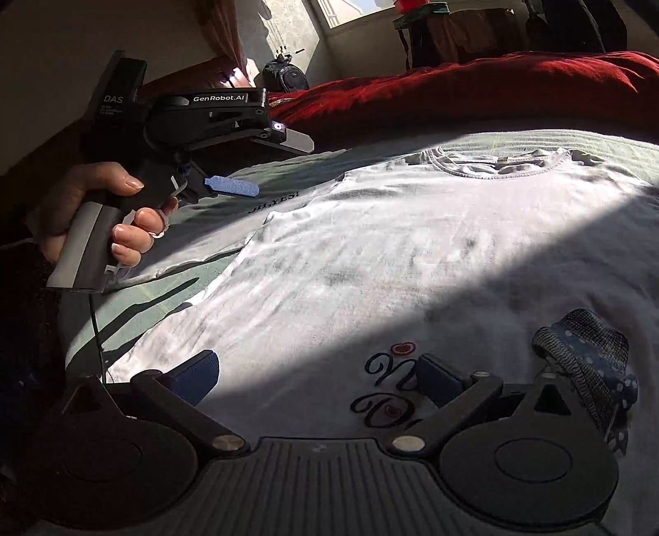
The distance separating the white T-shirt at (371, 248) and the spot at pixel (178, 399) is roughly 22 centimeters.
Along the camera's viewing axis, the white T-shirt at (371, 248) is 26 centimeters out.
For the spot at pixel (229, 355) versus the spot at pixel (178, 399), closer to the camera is the spot at pixel (178, 399).
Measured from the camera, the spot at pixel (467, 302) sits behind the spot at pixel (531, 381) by 6 centimeters.
